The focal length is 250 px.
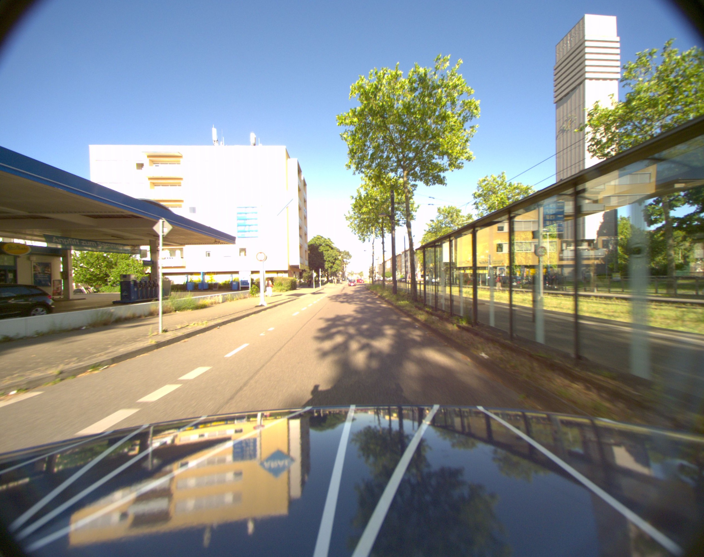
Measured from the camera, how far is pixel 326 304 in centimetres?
1649

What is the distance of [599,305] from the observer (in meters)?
11.7

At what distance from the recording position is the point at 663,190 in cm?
335

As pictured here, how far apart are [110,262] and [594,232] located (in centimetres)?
6600

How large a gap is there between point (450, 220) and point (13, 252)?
4065cm

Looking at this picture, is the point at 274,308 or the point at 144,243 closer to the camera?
the point at 274,308

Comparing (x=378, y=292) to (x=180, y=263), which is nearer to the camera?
(x=378, y=292)

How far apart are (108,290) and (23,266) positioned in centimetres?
1568

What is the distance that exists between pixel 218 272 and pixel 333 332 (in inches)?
1312

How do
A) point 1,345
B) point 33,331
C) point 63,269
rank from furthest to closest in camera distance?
point 63,269 > point 33,331 > point 1,345

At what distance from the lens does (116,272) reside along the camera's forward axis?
2882 centimetres

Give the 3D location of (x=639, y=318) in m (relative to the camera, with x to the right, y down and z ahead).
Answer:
(2.85, 0.37, 2.46)

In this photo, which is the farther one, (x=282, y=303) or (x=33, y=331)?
(x=282, y=303)

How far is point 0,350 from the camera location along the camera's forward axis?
19.3ft

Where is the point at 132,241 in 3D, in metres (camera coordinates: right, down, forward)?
(-16.92, -3.06, 18.92)

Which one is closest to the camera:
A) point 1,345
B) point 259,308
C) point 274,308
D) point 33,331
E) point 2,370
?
point 2,370

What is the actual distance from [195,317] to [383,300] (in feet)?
36.0

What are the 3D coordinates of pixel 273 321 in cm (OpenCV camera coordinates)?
(-334, 166, 1031)

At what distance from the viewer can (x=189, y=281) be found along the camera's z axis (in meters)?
31.3

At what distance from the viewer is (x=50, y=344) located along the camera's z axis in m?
6.45

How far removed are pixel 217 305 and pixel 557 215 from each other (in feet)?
53.8

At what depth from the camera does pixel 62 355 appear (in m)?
5.49

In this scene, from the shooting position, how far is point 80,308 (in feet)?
47.5
